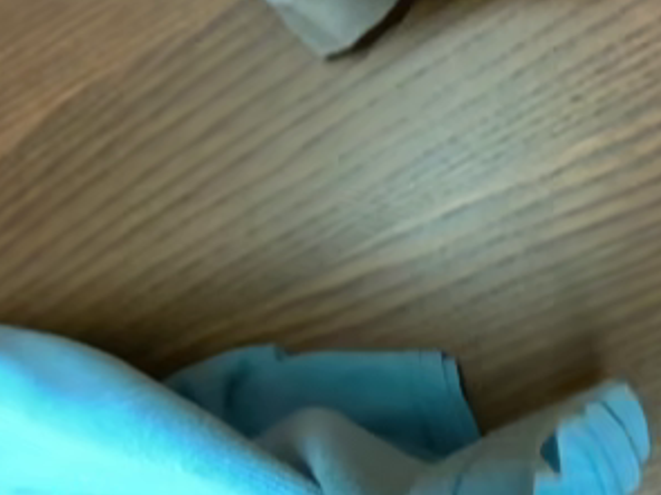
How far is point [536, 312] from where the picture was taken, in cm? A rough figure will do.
29
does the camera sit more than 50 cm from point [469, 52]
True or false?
False.
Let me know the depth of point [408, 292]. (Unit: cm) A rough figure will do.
31
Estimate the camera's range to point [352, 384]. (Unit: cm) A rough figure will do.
31
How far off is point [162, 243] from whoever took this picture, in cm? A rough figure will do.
34
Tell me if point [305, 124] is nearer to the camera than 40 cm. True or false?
True.
